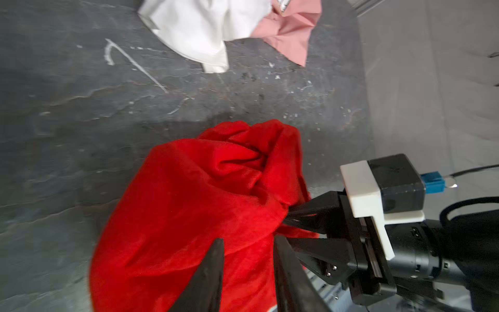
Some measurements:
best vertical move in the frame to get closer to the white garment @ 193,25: up
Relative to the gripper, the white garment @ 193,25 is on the left.
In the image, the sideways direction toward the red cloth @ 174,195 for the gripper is left.
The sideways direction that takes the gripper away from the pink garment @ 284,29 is left.
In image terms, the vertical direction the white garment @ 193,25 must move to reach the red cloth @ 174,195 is down.
